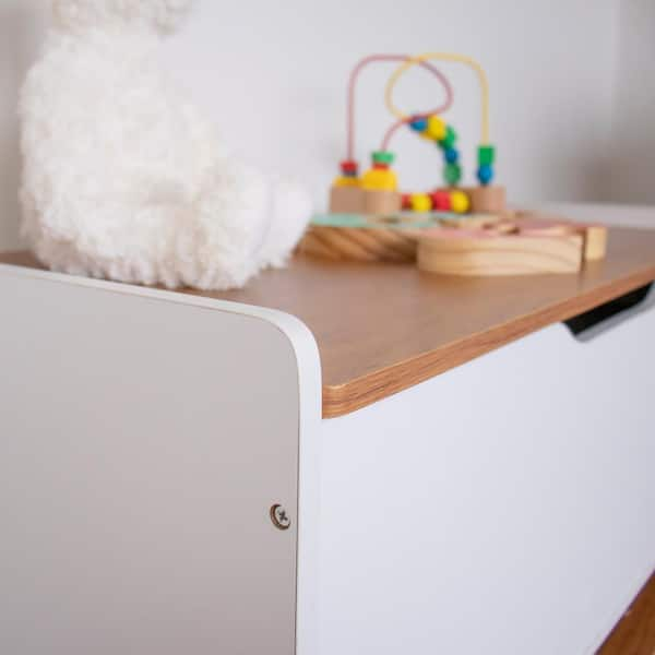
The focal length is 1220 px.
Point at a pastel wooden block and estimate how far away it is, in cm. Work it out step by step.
Pixel: (497, 253)
Edges: (418, 251), (580, 255)
Size in pixels = sqrt((580 - 418)^2 + (255 - 251)^2) = 162 px
True size ≈ 11.1 cm
Depth = focal length * true size / size in pixels = 1220 * 11.1 / 162 = 83.6 cm
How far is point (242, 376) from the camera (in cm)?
59.9
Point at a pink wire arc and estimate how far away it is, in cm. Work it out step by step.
Pixel: (400, 121)
Edges: (347, 116), (442, 73)
Size in pixels = sqrt((442 - 347)^2 + (116 - 73)^2) = 104 px
True size ≈ 9.8 cm
Depth = focal length * true size / size in pixels = 1220 * 9.8 / 104 = 115.0 cm
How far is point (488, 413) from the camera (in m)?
0.692
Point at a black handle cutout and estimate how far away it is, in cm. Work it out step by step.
Pixel: (607, 310)
Edges: (569, 329), (652, 285)
Size in pixels = sqrt((652 - 569)^2 + (329 - 285)^2) = 94 px
True size ≈ 7.9 cm
Depth = focal length * true size / size in pixels = 1220 * 7.9 / 94 = 102.5 cm
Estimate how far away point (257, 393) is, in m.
0.595
